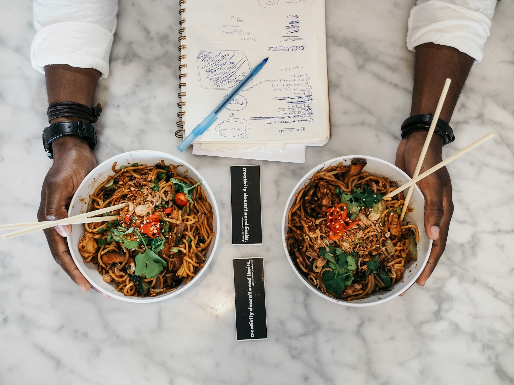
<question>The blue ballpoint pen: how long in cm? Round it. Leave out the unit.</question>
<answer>15</answer>
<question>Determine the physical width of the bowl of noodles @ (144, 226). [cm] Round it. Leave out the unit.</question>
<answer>17</answer>
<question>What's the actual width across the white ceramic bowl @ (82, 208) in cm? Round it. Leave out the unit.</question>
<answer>16</answer>
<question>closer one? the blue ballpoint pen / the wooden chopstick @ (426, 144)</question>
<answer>wooden chopstick</answer>
